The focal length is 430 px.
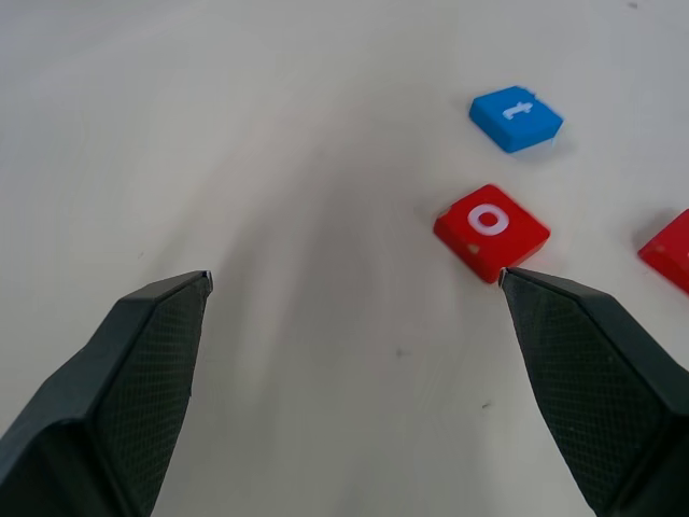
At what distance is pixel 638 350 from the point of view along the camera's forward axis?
6.4 centimetres

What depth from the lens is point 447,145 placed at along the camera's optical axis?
199 millimetres

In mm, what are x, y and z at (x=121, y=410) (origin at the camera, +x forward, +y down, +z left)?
(61, 22, 31)

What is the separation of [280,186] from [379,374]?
88 millimetres

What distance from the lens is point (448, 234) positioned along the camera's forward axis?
160 mm

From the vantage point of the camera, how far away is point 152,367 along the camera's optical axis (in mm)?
70

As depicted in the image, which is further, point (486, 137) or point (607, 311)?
point (486, 137)

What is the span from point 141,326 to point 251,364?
71 mm

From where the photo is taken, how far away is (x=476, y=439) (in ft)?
0.40

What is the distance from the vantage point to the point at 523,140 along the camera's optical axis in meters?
0.19

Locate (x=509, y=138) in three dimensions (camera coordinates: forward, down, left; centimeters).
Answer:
(18.7, -5.3, -7.6)

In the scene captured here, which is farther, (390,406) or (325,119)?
(325,119)

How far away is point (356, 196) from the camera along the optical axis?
17.9cm

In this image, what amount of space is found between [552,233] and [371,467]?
11.5 cm

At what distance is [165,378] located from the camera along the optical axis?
2.91 inches

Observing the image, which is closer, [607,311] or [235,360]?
[607,311]

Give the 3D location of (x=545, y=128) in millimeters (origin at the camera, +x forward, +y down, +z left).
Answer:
(189, -58, -92)

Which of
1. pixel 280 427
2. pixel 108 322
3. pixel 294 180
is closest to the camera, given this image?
pixel 108 322

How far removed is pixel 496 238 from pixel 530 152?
68 millimetres

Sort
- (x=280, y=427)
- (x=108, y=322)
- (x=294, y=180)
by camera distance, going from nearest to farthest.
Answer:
(x=108, y=322), (x=280, y=427), (x=294, y=180)

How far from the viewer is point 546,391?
0.274 feet

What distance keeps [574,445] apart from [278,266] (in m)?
0.11
